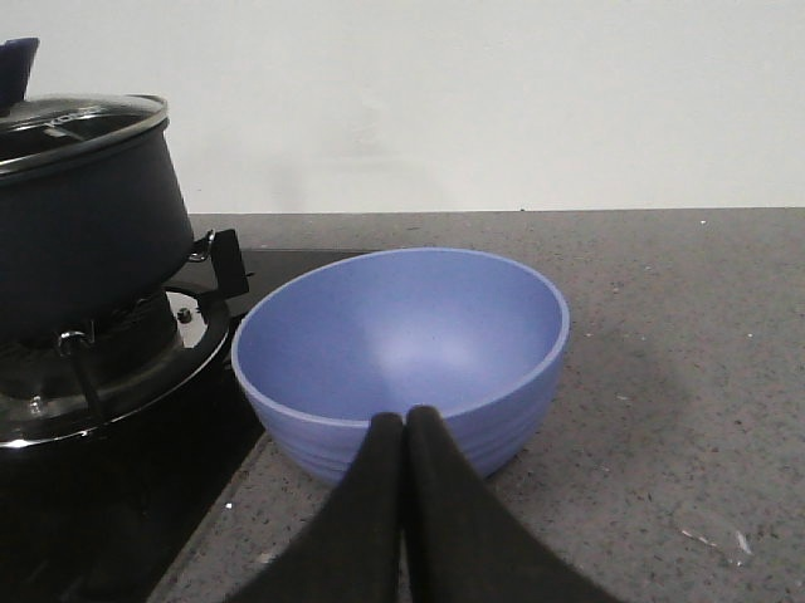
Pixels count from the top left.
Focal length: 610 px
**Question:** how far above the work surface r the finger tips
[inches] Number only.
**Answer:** 5.1

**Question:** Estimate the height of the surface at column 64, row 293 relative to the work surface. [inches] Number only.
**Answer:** 3.3

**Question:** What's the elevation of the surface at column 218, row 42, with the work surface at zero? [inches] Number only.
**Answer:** 6.5

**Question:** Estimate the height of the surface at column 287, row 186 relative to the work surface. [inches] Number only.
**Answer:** 1.0

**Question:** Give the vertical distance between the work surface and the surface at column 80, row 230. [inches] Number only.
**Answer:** 4.5

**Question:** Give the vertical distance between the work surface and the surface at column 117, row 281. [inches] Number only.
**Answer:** 3.2

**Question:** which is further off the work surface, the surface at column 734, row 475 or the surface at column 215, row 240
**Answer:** surface at column 215, row 240

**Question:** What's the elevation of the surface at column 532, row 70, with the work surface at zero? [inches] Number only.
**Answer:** 4.8

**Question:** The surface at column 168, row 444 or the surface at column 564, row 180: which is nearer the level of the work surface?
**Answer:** surface at column 168, row 444

